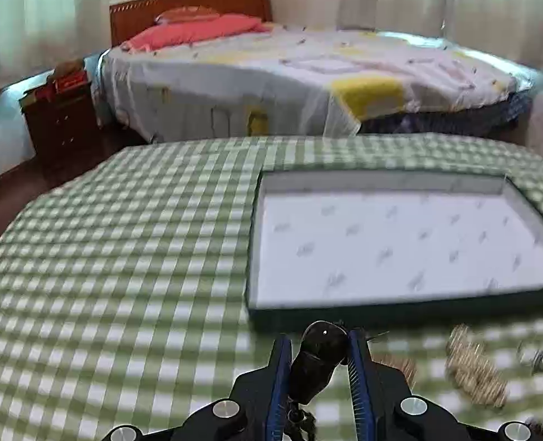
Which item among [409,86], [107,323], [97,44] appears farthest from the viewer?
[97,44]

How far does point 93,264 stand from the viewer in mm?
338

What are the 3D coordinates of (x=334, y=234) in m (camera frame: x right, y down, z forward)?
(0.064, 0.014, 0.346)

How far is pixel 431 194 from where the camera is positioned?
1.328ft

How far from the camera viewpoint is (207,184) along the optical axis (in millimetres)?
455

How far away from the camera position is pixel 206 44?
167.9 cm

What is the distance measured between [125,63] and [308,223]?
1.671 m

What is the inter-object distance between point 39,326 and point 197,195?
0.821 feet

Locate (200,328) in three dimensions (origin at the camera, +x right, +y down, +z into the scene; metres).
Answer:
(-0.059, 0.086, 0.263)

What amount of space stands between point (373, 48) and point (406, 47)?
26.3 cm

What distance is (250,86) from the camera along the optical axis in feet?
2.620

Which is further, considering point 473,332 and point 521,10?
point 521,10

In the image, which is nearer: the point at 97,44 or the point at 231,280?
the point at 231,280

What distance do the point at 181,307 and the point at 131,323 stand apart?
49 millimetres

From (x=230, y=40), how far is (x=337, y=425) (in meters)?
1.959

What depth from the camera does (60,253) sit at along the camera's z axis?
0.360 metres

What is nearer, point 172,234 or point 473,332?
point 473,332

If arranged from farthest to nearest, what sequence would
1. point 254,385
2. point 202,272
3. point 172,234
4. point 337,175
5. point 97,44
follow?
point 97,44 → point 337,175 → point 172,234 → point 202,272 → point 254,385

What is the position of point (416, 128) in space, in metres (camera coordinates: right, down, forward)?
(0.358, -0.241, 0.791)

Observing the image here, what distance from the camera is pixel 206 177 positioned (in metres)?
0.470

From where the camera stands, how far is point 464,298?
0.225 meters

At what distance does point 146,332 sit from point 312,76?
61.9cm

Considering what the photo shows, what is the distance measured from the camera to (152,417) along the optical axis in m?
0.198
